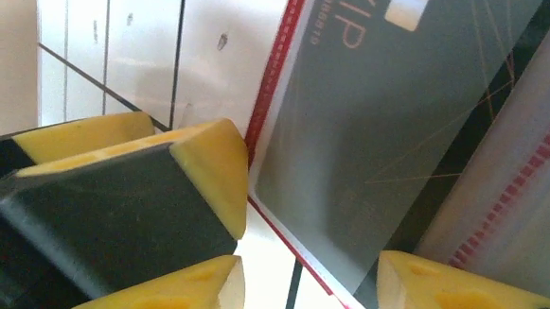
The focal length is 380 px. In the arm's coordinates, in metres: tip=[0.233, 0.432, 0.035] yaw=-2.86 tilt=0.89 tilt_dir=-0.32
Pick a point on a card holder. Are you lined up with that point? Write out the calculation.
Card holder: pixel (284, 45)
Going straight down, the gripper lands at: (352, 257)
Offset right in the picture ~ -0.022 m
Offset up in the picture ~ 0.063 m
Picture right, in the arm's axes = (cos(yaw), sin(yaw)) = (cos(-2.86), sin(-2.86)) = (-0.961, -0.278)
Picture up, in the arm's axes = (-sin(yaw), cos(yaw)) = (0.278, -0.961)
Move = offset right * picture right + offset up * picture up = -0.022 * (-0.961, -0.278) + 0.063 * (0.278, -0.961) = (0.039, -0.054) m
Target = tip + move = (0.233, 0.432) + (0.039, -0.054) = (0.272, 0.378) m
Length of the move = sqrt(0.039**2 + (-0.054)**2) = 0.067 m
Lined up (within 0.02 m)? 0.067 >= 0.02, so no
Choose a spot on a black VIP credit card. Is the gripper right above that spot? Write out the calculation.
Black VIP credit card: pixel (408, 94)
Going straight down, the gripper lands at: (352, 257)
Offset right in the picture ~ 0.020 m
Offset up in the picture ~ 0.044 m
Picture right, in the arm's axes = (cos(yaw), sin(yaw)) = (cos(-2.86), sin(-2.86)) = (-0.961, -0.278)
Picture up, in the arm's axes = (-sin(yaw), cos(yaw)) = (0.278, -0.961)
Move = offset right * picture right + offset up * picture up = 0.020 * (-0.961, -0.278) + 0.044 * (0.278, -0.961) = (-0.007, -0.048) m
Target = tip + move = (0.233, 0.432) + (-0.007, -0.048) = (0.226, 0.384) m
Length of the move = sqrt((-0.007)**2 + (-0.048)**2) = 0.049 m
Lined up (within 0.02 m)? 0.049 >= 0.02, so no
